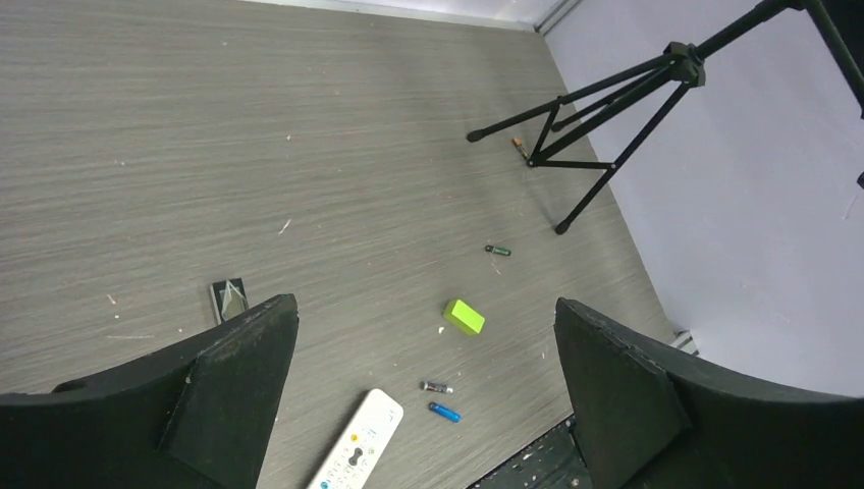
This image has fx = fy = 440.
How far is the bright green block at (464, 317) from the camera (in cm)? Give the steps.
Actual size ≈ 5.7 cm
Edges: (447, 305), (480, 329)
Apparent size = √((480 - 447)² + (329 - 305)²) = 41 px
Depth = focal length × actual size / apparent size = 440 × 5.7 / 41 = 61.2 cm
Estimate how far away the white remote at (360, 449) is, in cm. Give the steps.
Actual size ≈ 4.9 cm
Edges: (340, 437), (377, 460)
Apparent size = √((377 - 340)² + (460 - 437)²) = 44 px
Depth = focal length × actual size / apparent size = 440 × 4.9 / 44 = 49.0 cm
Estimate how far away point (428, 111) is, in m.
0.715
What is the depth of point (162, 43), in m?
0.524
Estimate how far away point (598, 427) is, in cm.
10.9
